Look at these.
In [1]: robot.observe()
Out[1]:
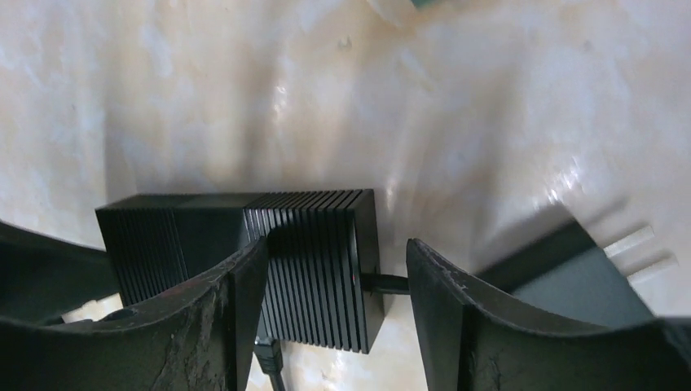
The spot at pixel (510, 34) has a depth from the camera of 0.12 metres.
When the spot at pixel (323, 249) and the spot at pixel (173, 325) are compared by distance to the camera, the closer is the spot at pixel (173, 325).
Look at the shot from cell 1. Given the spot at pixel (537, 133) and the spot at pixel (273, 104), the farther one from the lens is the spot at pixel (273, 104).
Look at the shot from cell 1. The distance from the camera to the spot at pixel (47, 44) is 0.19 metres.
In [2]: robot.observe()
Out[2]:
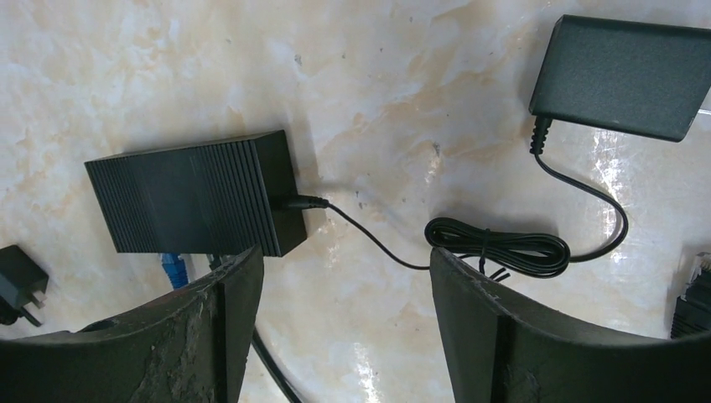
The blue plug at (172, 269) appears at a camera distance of 0.25 metres.
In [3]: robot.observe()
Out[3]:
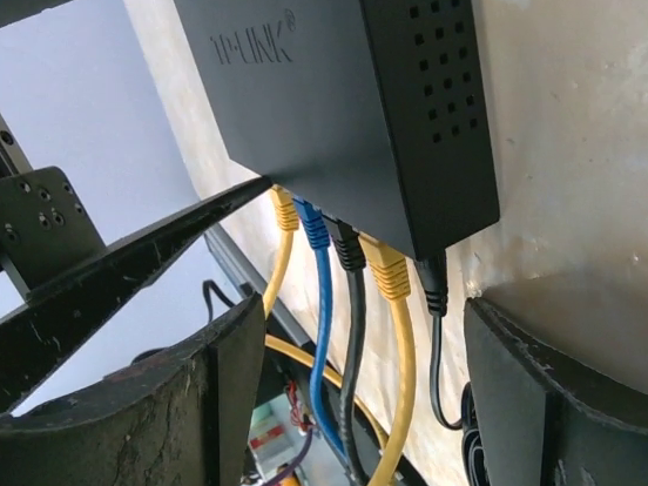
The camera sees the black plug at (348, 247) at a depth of 0.19 metres.
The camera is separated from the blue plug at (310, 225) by 0.21 metres.
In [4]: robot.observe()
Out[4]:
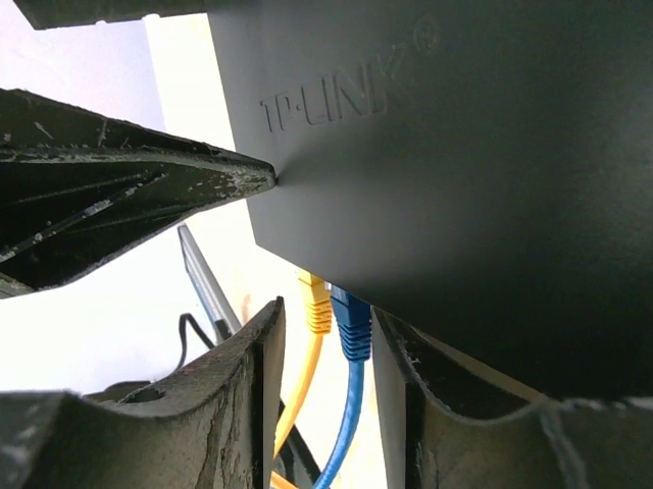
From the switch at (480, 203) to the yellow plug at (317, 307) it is 0.11 metres.
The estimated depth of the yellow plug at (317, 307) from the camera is 0.17 metres.
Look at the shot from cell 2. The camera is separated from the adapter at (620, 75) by 0.12 metres.
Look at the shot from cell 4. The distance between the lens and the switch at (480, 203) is 0.07 metres.
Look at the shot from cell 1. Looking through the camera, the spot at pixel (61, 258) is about 0.18 metres away.
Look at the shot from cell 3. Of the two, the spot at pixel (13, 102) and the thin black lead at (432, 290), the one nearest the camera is the thin black lead at (432, 290).
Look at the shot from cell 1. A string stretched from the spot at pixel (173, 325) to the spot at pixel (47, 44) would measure 0.21 metres.
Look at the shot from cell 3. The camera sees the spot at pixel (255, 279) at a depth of 0.52 metres.
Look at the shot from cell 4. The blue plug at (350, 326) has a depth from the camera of 0.14 metres.
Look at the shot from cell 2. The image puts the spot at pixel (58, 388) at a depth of 0.05 metres.
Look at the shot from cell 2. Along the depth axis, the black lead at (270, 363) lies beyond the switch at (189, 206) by 0.06 metres.
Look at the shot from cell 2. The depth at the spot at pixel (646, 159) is 0.15 metres.
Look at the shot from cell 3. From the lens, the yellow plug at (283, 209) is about 0.23 metres away.
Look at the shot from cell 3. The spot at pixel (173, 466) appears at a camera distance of 0.08 metres.
